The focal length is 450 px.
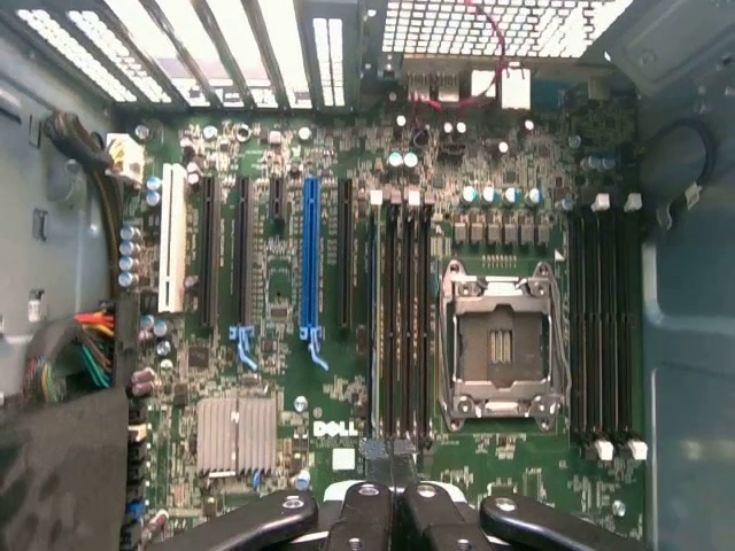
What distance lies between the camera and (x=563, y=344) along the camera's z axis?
27.6cm

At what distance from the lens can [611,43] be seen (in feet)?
0.771

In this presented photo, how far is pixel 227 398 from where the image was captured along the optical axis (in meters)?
0.264

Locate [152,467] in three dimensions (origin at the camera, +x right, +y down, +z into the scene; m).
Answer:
(-0.128, 0.111, 0.267)

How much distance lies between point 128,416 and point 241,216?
0.134 m

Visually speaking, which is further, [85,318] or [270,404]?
[270,404]

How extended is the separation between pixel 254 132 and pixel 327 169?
0.169 ft

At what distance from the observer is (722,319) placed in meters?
0.225

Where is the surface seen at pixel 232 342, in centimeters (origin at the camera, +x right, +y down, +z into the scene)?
(-8.1, 3.7, 27.3)

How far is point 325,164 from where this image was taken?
0.923 ft

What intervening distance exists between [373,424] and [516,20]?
22.5 centimetres

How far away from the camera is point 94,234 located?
25.8 cm

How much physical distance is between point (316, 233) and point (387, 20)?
119 millimetres

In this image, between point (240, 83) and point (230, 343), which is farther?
point (230, 343)

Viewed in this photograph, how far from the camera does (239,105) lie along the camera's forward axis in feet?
0.897

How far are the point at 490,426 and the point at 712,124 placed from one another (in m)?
0.203

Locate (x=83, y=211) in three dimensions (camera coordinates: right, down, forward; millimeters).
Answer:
(-156, -38, 247)

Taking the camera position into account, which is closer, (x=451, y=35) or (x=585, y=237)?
(x=451, y=35)

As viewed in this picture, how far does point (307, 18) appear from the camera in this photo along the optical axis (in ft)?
0.611

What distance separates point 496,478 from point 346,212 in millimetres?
185

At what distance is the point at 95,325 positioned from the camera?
0.236m
